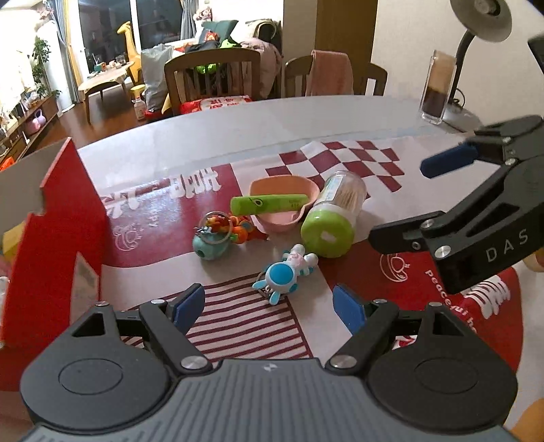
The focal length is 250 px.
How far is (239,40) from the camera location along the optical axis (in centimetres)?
158.0

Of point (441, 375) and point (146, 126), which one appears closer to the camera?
point (441, 375)

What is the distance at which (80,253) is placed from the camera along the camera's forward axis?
174 millimetres

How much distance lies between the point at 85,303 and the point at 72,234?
0.191 ft

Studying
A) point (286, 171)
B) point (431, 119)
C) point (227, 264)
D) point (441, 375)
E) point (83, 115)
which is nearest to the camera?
point (441, 375)

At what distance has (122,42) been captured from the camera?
9.747ft

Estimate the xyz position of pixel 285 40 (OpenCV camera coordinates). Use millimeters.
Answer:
(129, -1455, 1606)

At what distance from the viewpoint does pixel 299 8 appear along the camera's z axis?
1.41 meters

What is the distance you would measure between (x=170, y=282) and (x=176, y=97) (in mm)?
1105

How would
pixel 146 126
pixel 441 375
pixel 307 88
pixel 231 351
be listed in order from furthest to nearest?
pixel 307 88 > pixel 146 126 > pixel 231 351 > pixel 441 375

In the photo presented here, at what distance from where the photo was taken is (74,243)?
0.548 ft

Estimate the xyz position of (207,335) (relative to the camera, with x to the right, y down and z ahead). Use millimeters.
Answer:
(-46, 81, 174)

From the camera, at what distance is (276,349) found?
169mm

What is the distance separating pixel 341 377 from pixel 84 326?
0.293 feet

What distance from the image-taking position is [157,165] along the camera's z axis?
0.33m

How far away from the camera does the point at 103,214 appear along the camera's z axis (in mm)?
250

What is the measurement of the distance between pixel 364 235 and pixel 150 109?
2.43 metres

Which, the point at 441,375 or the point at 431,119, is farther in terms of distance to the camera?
the point at 431,119

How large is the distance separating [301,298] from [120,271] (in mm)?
169

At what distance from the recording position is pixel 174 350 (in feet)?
0.21

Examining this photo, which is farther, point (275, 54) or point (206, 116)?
point (275, 54)

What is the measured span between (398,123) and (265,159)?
316 millimetres

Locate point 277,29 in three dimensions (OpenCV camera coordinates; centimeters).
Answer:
(6.5, -154.4, 155.8)
